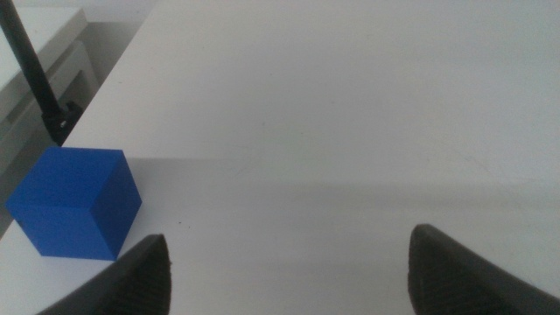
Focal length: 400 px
Of the two candidates, the blue cube at (75, 203) and the thin black rod at (36, 74), the one nearest the TCP is the blue cube.
